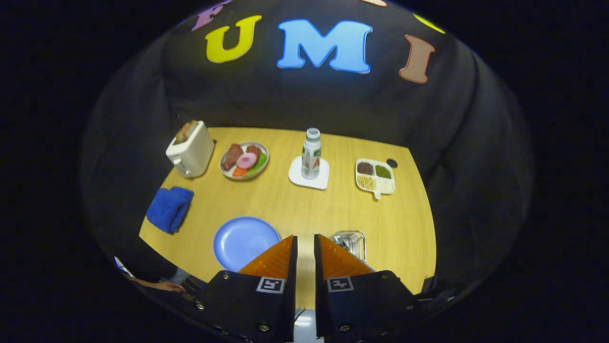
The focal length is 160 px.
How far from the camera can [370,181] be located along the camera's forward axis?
0.536 metres

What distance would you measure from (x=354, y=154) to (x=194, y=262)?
30.45 inches

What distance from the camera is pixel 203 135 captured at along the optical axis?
21.24 inches

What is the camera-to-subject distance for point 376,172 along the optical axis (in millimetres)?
565

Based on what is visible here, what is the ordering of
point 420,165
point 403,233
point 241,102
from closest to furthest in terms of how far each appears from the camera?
point 403,233 < point 241,102 < point 420,165

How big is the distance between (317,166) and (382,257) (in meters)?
0.388

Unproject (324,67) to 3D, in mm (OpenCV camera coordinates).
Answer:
(62, -462, 430)

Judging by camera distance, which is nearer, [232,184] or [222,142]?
[232,184]

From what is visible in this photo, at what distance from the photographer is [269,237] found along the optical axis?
1.315ft

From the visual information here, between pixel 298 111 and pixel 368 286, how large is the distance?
27.62 inches

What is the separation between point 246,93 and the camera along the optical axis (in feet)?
1.867

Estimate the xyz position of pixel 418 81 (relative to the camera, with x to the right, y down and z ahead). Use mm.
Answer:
(427, -425, 367)

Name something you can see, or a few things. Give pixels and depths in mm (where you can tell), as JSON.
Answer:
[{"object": "plate", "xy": [240, 240], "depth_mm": 387}, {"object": "cutlery holder", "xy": [352, 240], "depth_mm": 400}, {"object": "towel", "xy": [169, 208]}, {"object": "toaster", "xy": [190, 150], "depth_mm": 446}, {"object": "counter", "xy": [295, 209], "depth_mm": 475}]

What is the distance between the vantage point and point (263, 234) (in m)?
0.406

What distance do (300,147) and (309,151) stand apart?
247 millimetres

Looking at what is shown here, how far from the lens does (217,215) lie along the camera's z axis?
0.444 meters

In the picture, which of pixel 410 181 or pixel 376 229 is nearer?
pixel 376 229

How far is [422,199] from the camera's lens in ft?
1.616
